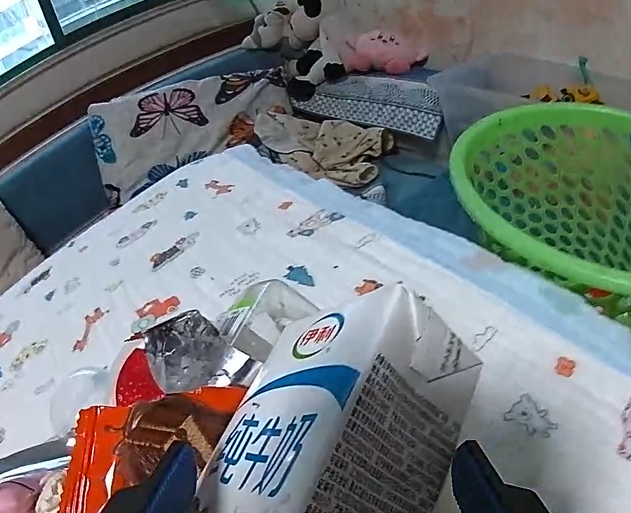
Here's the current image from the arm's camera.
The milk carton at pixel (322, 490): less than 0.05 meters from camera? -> no
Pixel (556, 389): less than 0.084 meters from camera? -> no
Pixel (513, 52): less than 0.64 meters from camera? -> no
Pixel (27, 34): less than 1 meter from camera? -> no
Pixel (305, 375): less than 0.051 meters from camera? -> no
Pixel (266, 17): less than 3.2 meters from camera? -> yes
